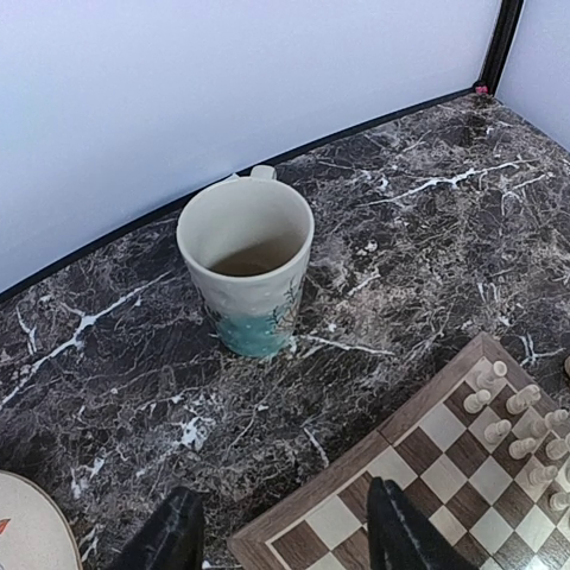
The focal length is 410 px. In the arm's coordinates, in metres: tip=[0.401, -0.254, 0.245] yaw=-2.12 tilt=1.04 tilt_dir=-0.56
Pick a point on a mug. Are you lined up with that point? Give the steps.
Mug: pixel (245, 230)
Spot straight below the gripper: (284, 527)
Offset right in the image ≈ -0.027 m
Offset up in the image ≈ 0.215 m
Image right, in the arm's axes = (cos(yaw), sin(yaw)) = (cos(-2.12), sin(-2.12)) = (-0.522, -0.853)
Image up, in the arm's axes = (-sin(yaw), cos(yaw)) = (0.853, -0.522)
Move = offset right · image right + offset up · image up = -0.027 · (-0.522, -0.853) + 0.215 · (0.853, -0.522) = (0.197, -0.089) m
Goal = tip + move = (0.401, -0.254) + (0.197, -0.089) = (0.598, -0.343) m
Length of the move = √(0.197² + (-0.089)²) = 0.216 m
Lined up (within 0.02 m)? 0.216 ≥ 0.02, so no
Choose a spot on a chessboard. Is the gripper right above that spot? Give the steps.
Chessboard: pixel (474, 492)
Spot straight below the gripper: (284, 527)
Offset right in the image ≈ 0.149 m
Offset up in the image ≈ 0.013 m
Image right, in the arm's axes = (cos(yaw), sin(yaw)) = (cos(-2.12), sin(-2.12)) = (-0.522, -0.853)
Image up, in the arm's axes = (-sin(yaw), cos(yaw)) = (0.853, -0.522)
Move = offset right · image right + offset up · image up = 0.149 · (-0.522, -0.853) + 0.013 · (0.853, -0.522) = (-0.067, -0.134) m
Goal = tip + move = (0.401, -0.254) + (-0.067, -0.134) = (0.334, -0.388) m
Length of the move = √((-0.067)² + (-0.134)²) = 0.150 m
Lined up (within 0.02 m)? 0.150 ≥ 0.02, so no
